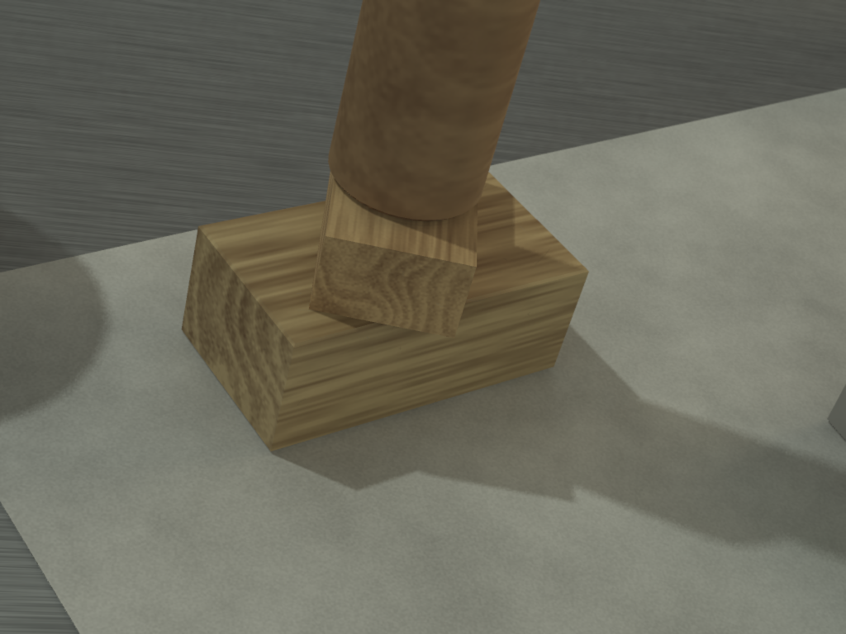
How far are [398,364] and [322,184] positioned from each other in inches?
3.84

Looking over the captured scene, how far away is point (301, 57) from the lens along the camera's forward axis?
0.49 m

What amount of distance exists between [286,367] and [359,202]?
0.04m

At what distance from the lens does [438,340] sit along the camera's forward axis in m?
0.35

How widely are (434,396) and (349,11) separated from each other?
19.3 centimetres

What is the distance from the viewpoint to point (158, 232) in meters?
0.40

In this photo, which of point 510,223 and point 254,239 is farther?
point 510,223

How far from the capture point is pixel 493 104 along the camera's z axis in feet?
1.05

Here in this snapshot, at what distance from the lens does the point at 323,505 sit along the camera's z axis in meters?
0.34

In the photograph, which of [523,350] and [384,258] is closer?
[384,258]

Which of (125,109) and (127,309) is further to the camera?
(125,109)

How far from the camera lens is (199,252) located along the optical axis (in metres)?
0.35

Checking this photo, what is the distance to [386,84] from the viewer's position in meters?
0.32

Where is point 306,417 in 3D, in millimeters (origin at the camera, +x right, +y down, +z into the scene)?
(-26, 23, 346)

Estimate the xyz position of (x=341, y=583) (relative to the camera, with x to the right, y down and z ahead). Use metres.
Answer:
(-0.017, 0.056, 0.322)

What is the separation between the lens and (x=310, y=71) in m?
0.48

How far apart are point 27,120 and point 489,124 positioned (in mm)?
161
